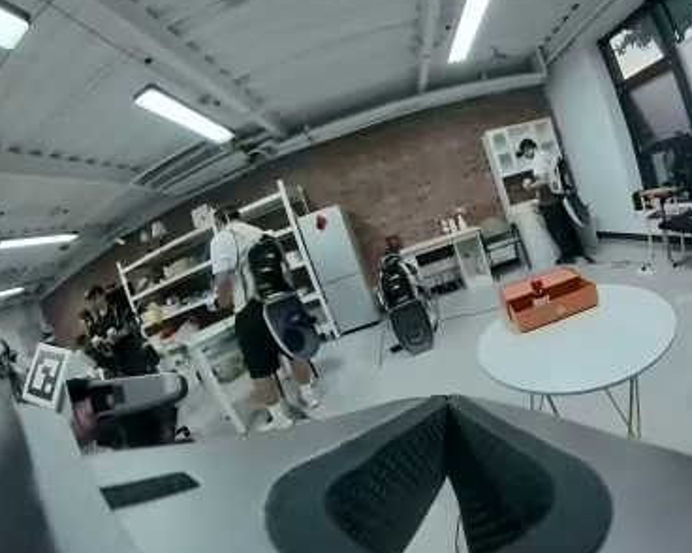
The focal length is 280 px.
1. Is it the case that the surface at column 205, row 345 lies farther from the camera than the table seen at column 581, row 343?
yes
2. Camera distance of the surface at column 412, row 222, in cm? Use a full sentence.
In this image, the depth of the surface at column 412, row 222 is roughly 377.5 centimeters.
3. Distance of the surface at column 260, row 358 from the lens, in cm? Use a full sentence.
The surface at column 260, row 358 is at a depth of 197.4 centimeters.
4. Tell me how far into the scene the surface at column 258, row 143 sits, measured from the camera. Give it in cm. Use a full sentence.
The camera sees the surface at column 258, row 143 at a depth of 376.7 centimeters.
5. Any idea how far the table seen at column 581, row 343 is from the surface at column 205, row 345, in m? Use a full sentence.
The table seen at column 581, row 343 and the surface at column 205, row 345 are 2.275 meters apart.
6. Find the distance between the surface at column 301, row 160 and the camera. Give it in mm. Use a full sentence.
The distance between the lens and the surface at column 301, row 160 is 4017 millimeters.
